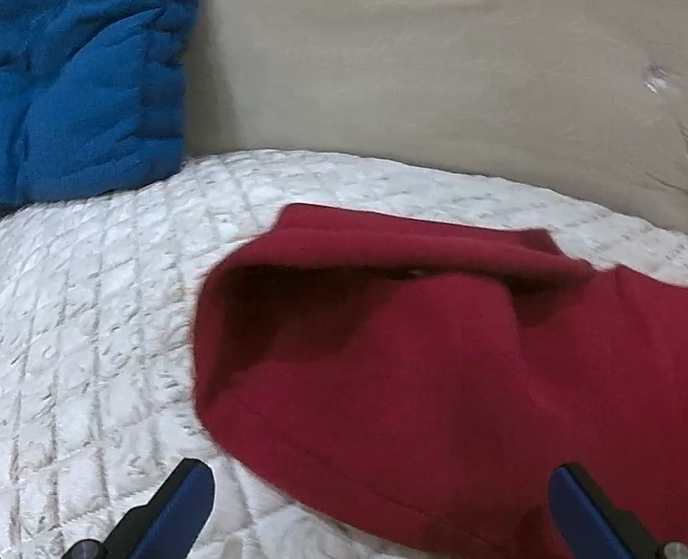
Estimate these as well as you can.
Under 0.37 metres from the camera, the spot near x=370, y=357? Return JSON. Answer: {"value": true}
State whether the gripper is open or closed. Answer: The gripper is open.
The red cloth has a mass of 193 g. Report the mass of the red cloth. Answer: The red cloth has a mass of 193 g.
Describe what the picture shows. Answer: A dark red cloth lies partly folded on a white quilted surface in front of two gripper fingers, with a blue padded item at the upper left and a beige surface behind.
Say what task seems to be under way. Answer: The gripper seems to be about to pick up or fold a piece of fabric.
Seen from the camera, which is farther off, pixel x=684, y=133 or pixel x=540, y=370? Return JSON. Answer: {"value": "pixel x=684, y=133"}
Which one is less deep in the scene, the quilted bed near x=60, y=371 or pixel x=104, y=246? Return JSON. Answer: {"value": "quilted bed near x=60, y=371"}
